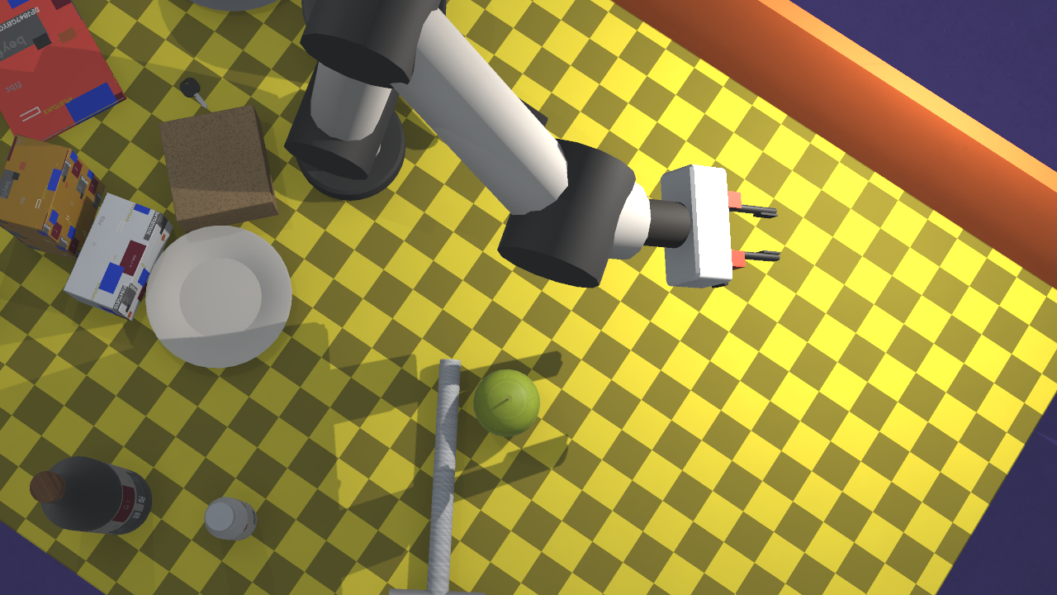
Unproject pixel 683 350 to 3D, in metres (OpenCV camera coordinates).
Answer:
(0.186, 0.064, 1.735)

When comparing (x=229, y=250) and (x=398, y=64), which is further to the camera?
(x=229, y=250)

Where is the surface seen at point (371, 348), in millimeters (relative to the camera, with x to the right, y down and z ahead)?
(-187, 60, 1718)

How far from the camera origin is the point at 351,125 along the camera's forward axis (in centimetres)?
152.0

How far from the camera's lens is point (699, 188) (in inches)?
56.24

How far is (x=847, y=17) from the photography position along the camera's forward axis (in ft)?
8.522

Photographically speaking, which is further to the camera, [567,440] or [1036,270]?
[1036,270]

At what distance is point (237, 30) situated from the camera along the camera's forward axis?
5.852 feet

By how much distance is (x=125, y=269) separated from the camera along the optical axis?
5.424 feet

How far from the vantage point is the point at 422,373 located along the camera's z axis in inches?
67.53

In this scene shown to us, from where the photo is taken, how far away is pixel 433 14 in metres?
1.253

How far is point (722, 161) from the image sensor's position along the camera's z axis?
70.12 inches

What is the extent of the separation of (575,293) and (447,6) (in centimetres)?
39.6

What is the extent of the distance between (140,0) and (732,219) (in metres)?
0.778

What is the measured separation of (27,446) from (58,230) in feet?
0.859

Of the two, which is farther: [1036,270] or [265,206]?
[1036,270]

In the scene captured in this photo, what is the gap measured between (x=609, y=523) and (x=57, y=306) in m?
0.700
